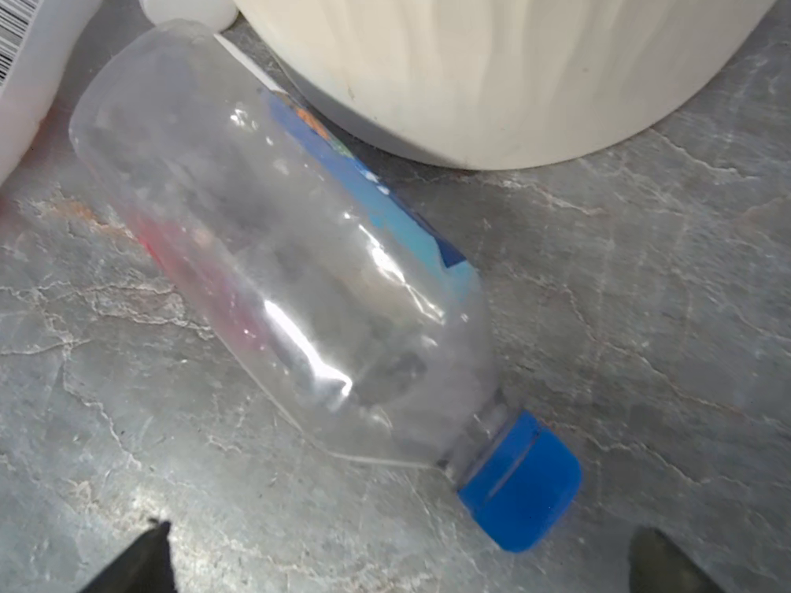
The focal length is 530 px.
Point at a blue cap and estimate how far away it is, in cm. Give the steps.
Pixel: (523, 482)
Edges: (486, 533), (561, 440)
Size in the image = √((561 - 486)² + (533 - 440)²) = 119 px
Physical size ≈ 2.9 cm
Distance from the camera = focal length · physical size / size in the image = 530 · 2.9 / 119 = 12.9 cm
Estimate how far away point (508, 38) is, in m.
0.122
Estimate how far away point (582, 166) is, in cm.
19.8
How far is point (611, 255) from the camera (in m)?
0.188
